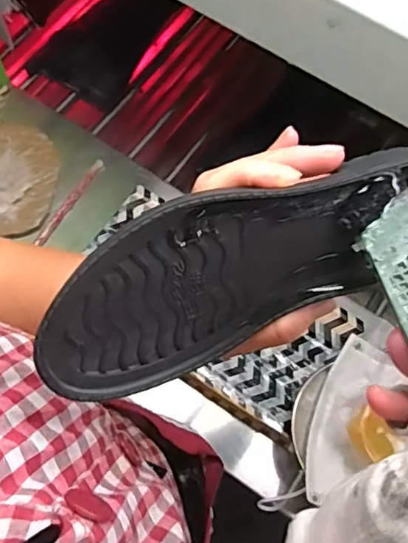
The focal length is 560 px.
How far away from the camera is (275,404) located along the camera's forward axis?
578 mm

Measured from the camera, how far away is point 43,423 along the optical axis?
0.27 metres

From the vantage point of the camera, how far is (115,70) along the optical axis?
2.534 feet

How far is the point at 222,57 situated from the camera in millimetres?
734

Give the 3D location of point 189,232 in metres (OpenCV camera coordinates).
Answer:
(-0.006, -0.017, 0.244)

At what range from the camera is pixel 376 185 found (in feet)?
0.79

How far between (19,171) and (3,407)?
494 mm

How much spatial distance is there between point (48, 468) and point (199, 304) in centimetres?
10.5

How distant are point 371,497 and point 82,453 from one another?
150mm

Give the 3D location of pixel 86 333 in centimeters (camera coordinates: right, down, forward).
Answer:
(-5.1, 2.7, 24.4)

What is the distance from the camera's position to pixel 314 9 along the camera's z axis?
1.282 ft

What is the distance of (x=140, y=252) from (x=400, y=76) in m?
0.26

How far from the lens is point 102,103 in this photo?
0.79m

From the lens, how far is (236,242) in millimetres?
249

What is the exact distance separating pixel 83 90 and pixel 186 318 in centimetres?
61.7

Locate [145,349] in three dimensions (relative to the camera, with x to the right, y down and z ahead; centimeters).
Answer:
(-2.7, 3.6, 26.0)

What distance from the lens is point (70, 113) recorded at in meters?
0.80

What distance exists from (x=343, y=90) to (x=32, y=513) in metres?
0.36
